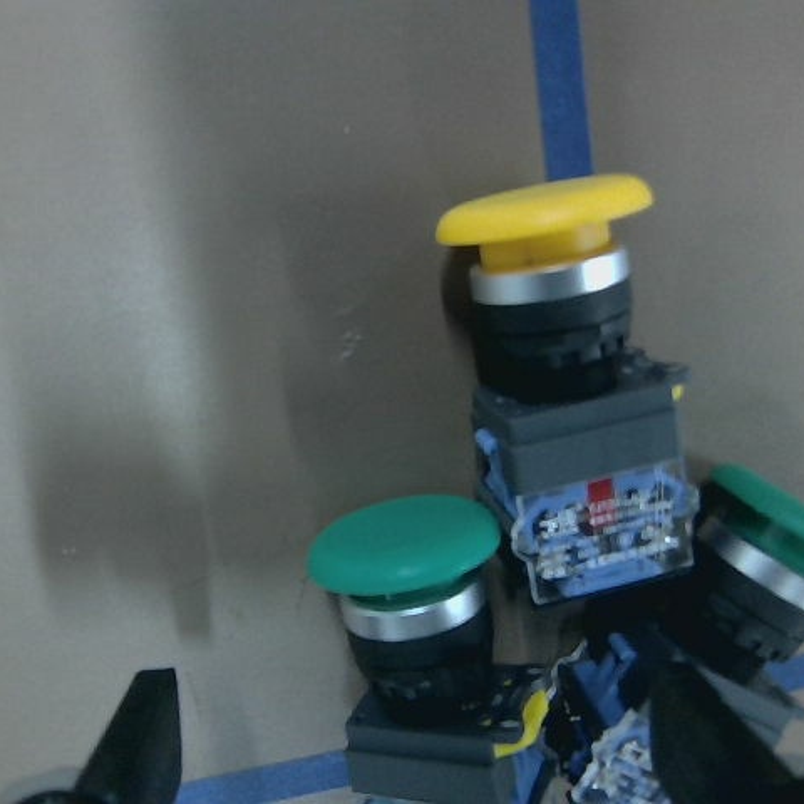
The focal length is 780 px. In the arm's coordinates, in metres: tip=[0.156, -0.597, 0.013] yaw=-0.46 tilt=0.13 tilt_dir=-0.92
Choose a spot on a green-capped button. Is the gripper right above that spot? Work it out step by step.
Green-capped button: at (401, 545)
Going straight down, the gripper lands at: (408, 683)
Gap right in the image ≈ -0.003 m
Gap up in the image ≈ 0.032 m
Image right, in the arm's axes = (cos(yaw), sin(yaw)) = (cos(-0.46), sin(-0.46)) = (0.896, -0.444)
Image up, in the arm's axes = (-sin(yaw), cos(yaw)) = (0.444, 0.896)
Move = gap right × image right + gap up × image up = -0.003 × (0.896, -0.444) + 0.032 × (0.444, 0.896) = (0.012, 0.030) m
Target = tip + move = (0.156, -0.597) + (0.012, 0.030) = (0.168, -0.567) m
Distance to move = √(0.012² + 0.030²) = 0.032 m
Lined up (within 0.02 m)? 0.032 ≥ 0.02, so no
